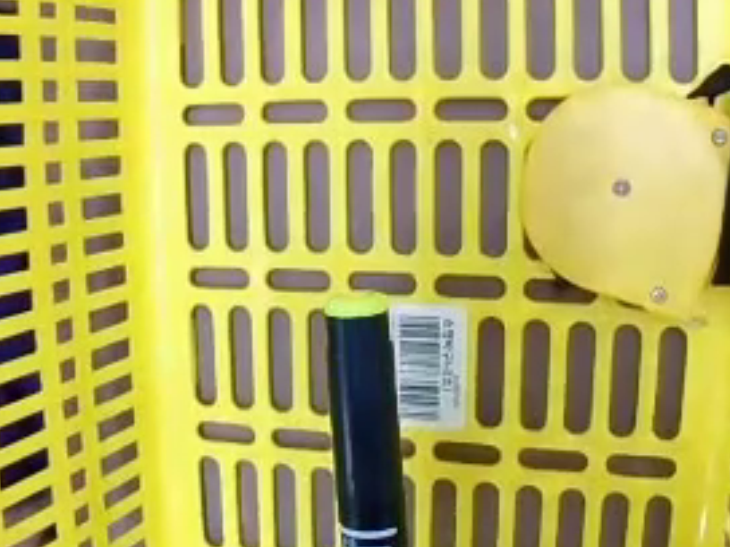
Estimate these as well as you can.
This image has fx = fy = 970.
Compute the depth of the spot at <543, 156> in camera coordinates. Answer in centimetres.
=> 26.4 centimetres.
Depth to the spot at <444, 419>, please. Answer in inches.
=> 11.9 inches.
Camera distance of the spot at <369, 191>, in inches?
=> 11.8 inches.
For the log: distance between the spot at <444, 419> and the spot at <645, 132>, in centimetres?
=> 11.0 centimetres.
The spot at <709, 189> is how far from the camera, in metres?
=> 0.251 metres.
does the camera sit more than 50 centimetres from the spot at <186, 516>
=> No.
